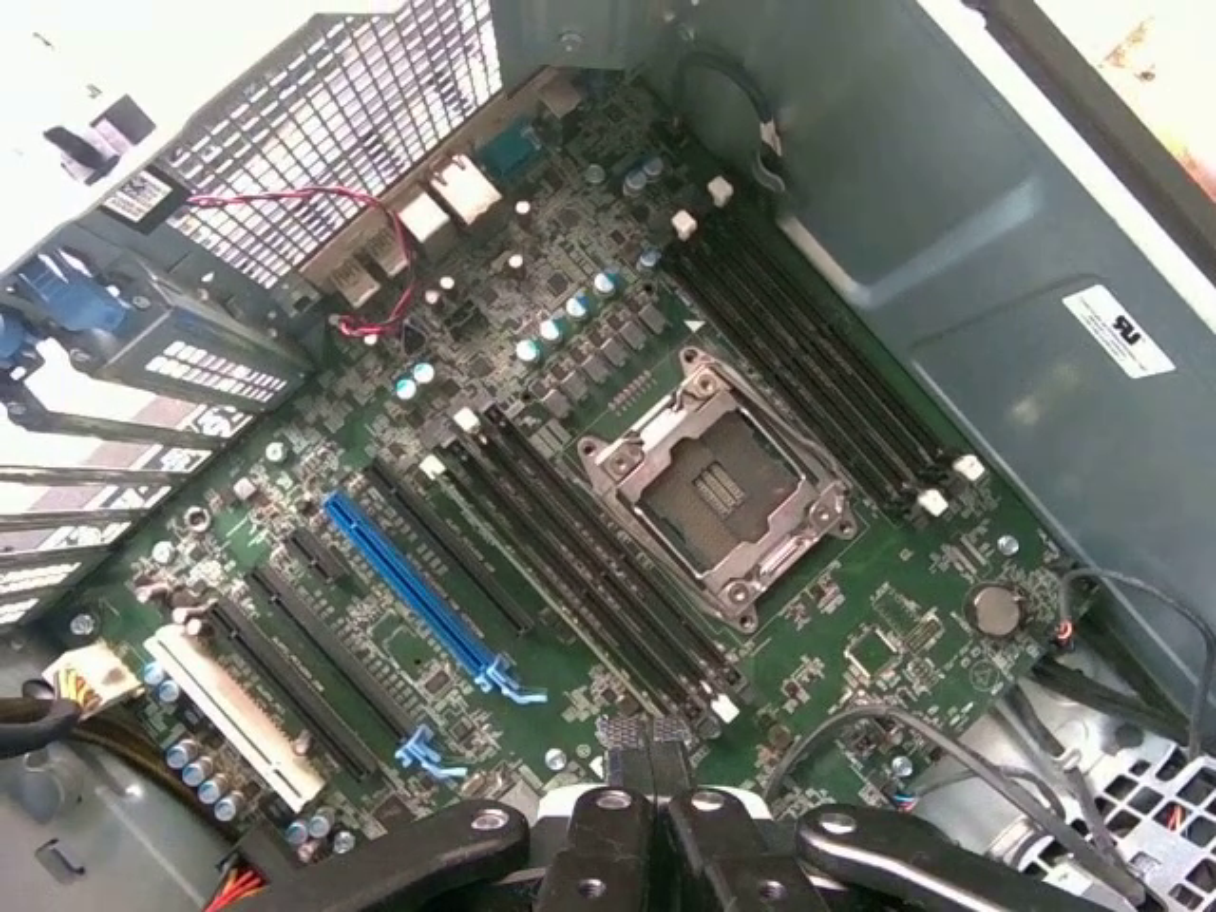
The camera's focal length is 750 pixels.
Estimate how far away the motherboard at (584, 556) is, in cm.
30.4
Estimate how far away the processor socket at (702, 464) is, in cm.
30.0
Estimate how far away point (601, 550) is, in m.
0.30
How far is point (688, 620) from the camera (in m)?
0.30
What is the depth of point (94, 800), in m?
0.26
